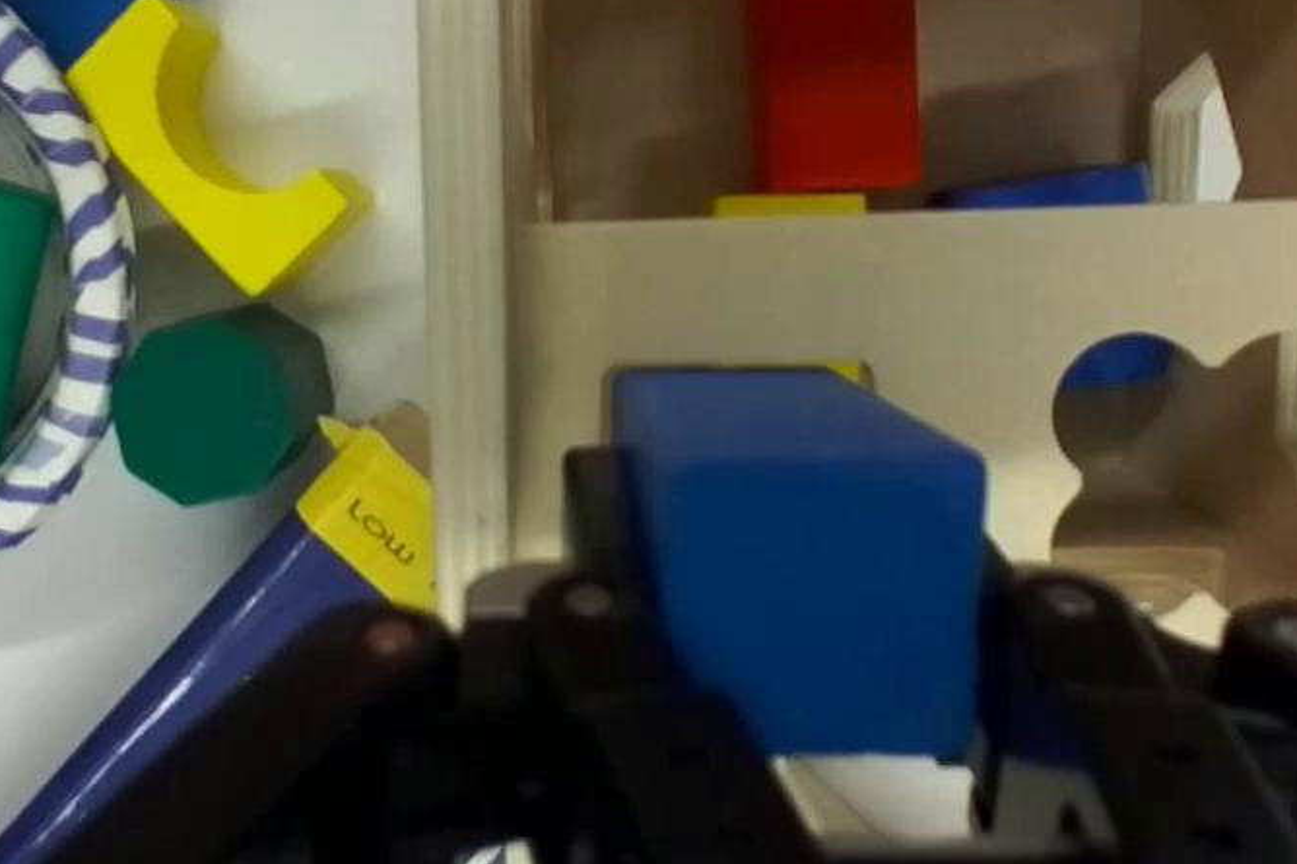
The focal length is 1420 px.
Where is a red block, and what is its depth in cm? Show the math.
Location: (835, 32)
Opposite edges: (747, 31), (917, 26)
Size in the image = √((917 − 747)² + (31 − 26)²) = 170 px
True size ≈ 3.0 cm
Distance = focal length × true size / size in the image = 1420 × 3.0 / 170 = 25.1 cm
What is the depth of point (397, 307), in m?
0.316
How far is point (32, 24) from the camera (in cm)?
29.2
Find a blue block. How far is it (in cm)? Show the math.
Location: (816, 558)
Opposite edges: (647, 566), (983, 566)
Size in the image = 983 − 647 = 336 px
True size ≈ 3.2 cm
Distance = focal length × true size / size in the image = 1420 × 3.2 / 336 = 13.5 cm
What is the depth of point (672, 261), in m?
0.181
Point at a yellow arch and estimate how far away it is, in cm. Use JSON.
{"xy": [175, 152], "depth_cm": 28.4}
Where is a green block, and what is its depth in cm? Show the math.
Location: (222, 400)
Opposite edges: (200, 315), (245, 495)
Size in the image = √((245 − 200)² + (495 − 315)²) = 186 px
True size ≈ 3.7 cm
Distance = focal length × true size / size in the image = 1420 × 3.7 / 186 = 28.2 cm
